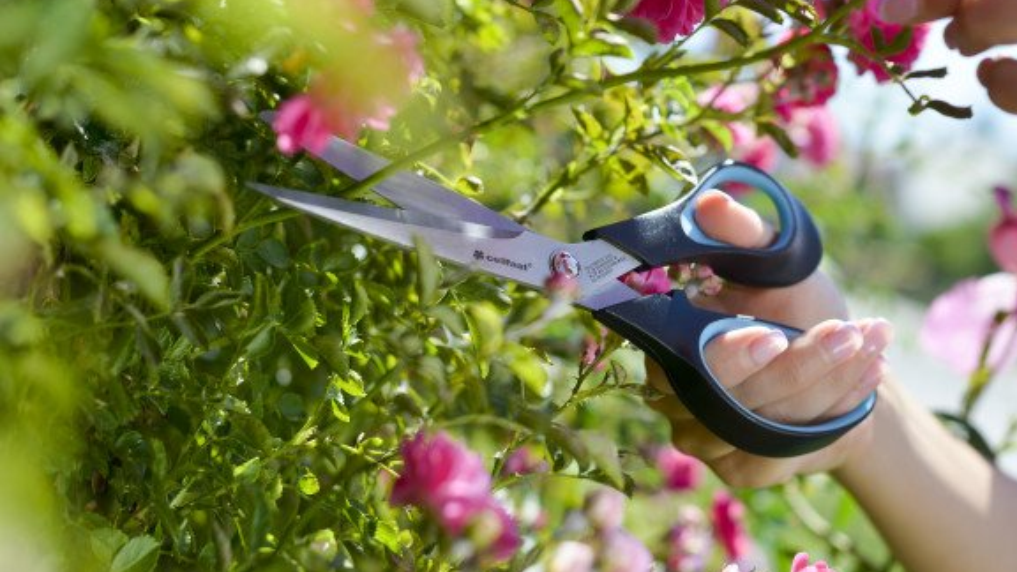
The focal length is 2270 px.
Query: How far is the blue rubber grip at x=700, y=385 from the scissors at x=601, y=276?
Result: Straight line: 46 mm.
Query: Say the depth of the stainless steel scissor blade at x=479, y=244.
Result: Somewhere near 655 mm.
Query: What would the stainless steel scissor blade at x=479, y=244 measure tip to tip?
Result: Estimated 116 mm.
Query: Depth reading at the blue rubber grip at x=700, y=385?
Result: The depth is 689 mm.
